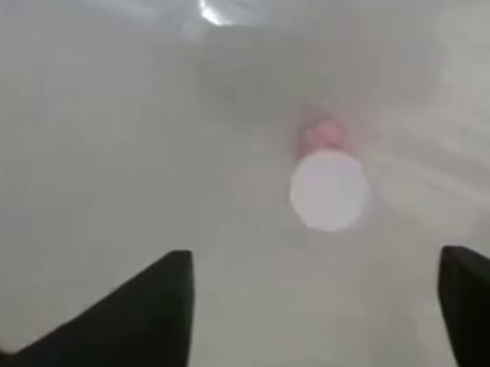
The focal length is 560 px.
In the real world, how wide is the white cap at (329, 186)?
The real-world width of the white cap at (329, 186) is close to 2.6 centimetres.
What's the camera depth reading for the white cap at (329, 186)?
From where the picture was taken, the white cap at (329, 186) is about 18.9 centimetres away.
